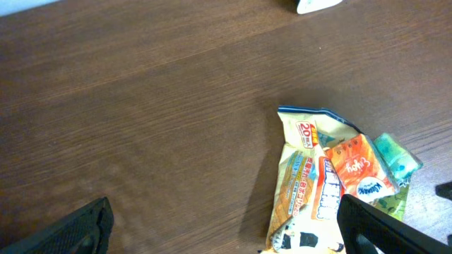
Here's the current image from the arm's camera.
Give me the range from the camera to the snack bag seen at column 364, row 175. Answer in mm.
282 millimeters
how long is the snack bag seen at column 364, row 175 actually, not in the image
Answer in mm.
76 millimeters
